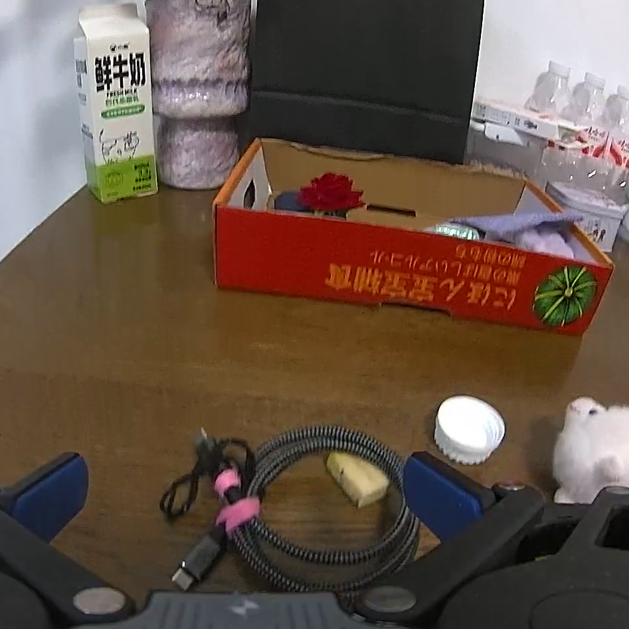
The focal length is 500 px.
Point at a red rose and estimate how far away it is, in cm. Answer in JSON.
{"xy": [331, 192], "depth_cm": 42.2}
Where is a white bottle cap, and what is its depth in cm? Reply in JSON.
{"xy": [471, 429], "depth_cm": 25.0}
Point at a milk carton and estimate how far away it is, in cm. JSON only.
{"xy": [113, 75], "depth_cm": 46.9}
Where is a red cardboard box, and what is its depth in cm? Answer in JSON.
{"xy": [372, 258], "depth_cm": 35.0}
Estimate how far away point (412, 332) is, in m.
0.35
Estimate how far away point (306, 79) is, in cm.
49.4
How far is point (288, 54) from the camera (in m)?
0.48
